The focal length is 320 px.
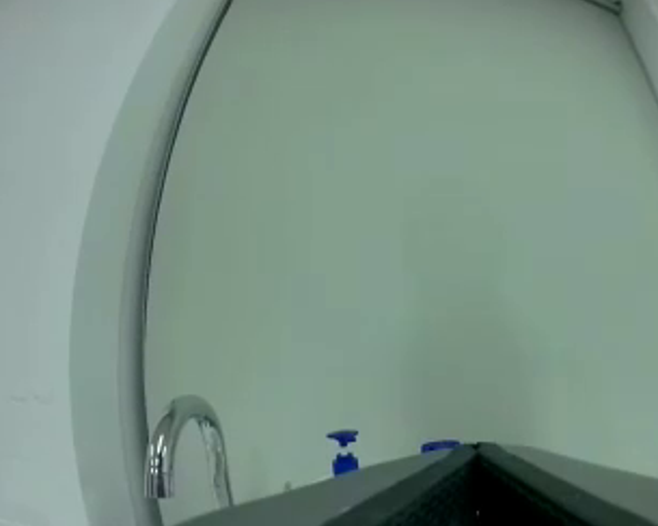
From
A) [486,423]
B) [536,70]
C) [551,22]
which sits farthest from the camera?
[551,22]

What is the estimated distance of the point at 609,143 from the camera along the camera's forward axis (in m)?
0.689

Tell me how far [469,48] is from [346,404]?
0.983 meters

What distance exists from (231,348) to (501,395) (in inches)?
20.47

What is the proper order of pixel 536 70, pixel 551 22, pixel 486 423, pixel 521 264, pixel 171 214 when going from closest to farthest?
pixel 486 423 → pixel 521 264 → pixel 171 214 → pixel 536 70 → pixel 551 22

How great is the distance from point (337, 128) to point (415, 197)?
0.791 feet

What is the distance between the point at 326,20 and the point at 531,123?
0.648m

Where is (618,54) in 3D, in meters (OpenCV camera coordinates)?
(1.033, -0.879, 0.808)

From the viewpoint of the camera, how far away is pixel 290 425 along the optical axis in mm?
575

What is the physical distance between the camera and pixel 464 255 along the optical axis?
2.061 feet

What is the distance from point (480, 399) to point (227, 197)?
25.52 inches

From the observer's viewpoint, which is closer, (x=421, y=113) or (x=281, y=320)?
(x=281, y=320)

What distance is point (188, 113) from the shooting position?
781 mm

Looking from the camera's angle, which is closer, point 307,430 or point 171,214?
point 307,430

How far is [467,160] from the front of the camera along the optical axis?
2.267 feet

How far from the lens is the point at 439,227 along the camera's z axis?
2.133ft

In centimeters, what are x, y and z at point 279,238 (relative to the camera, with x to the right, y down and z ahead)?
(-9.7, -4.8, 67.2)

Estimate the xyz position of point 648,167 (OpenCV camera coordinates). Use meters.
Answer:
(0.953, -0.333, 0.661)

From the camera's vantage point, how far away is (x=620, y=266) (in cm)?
58.4

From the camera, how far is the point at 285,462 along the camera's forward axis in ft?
1.829

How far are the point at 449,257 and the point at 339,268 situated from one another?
0.726 feet

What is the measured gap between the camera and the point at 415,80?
0.766m

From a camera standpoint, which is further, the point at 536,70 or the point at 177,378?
the point at 536,70
